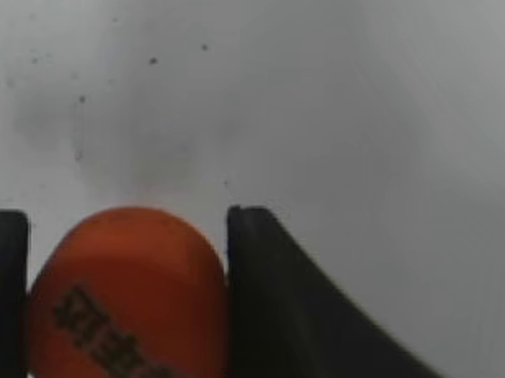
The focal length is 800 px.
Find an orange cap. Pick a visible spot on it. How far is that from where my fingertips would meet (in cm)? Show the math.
Where the fingertips would meet: at (131, 269), depth ≈ 12.1 cm
Orange cap: at (129, 295), depth ≈ 9.8 cm
Ahead = object depth − fingertip depth = 9.8 − 12.1 = -2.3 cm
Right of the fingertips ≈ 0.0 cm
Down from the fingertips ≈ -0.2 cm
Straight-line distance = √(ahead² + right² + down²) = √((-2.3)² + 0.0² + (-0.2)²) = 2.3 cm
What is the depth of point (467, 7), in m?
0.143
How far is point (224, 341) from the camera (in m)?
0.103
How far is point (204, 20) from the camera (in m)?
0.144
